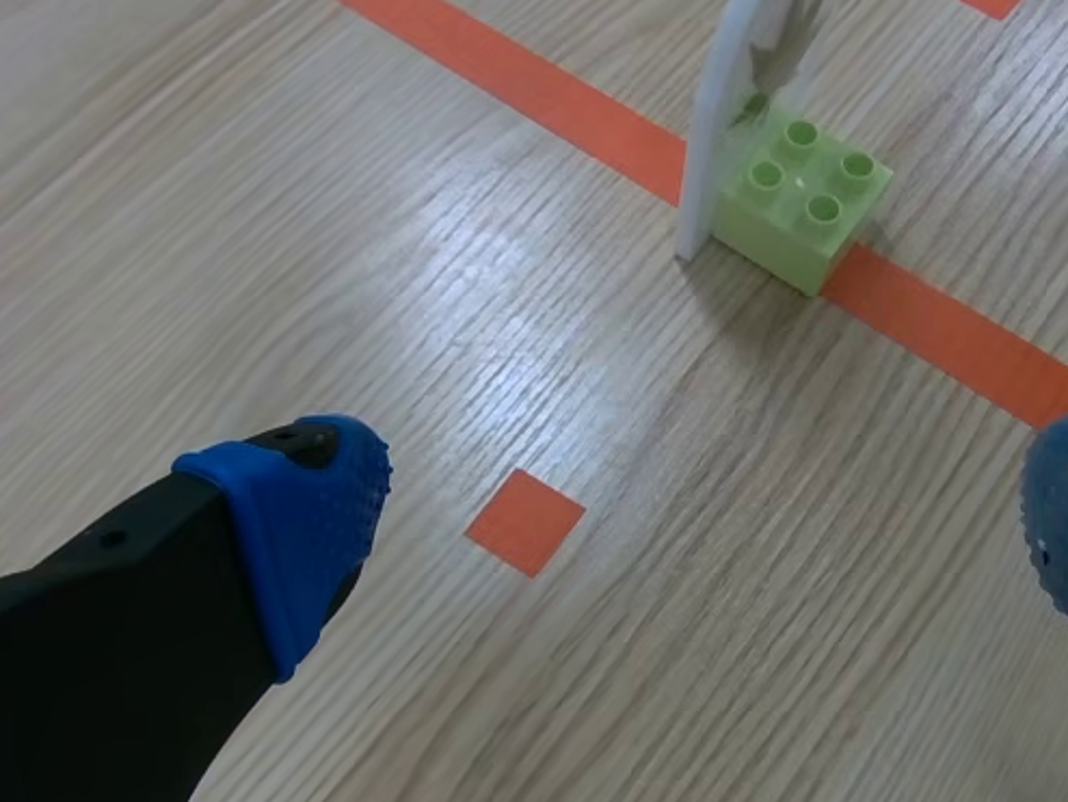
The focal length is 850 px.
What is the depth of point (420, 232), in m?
0.23
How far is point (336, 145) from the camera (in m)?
0.24
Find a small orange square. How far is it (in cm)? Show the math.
Position in the image: (528, 517)
Endpoints: (500, 558), (548, 487)
Span in the image = sqrt((548 - 500)^2 + (558 - 487)^2) = 86 px
Actual span ≈ 1.9 cm
Depth = focal length * actual span / span in the image = 850 * 1.9 / 86 = 18.8 cm
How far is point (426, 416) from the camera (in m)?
0.20
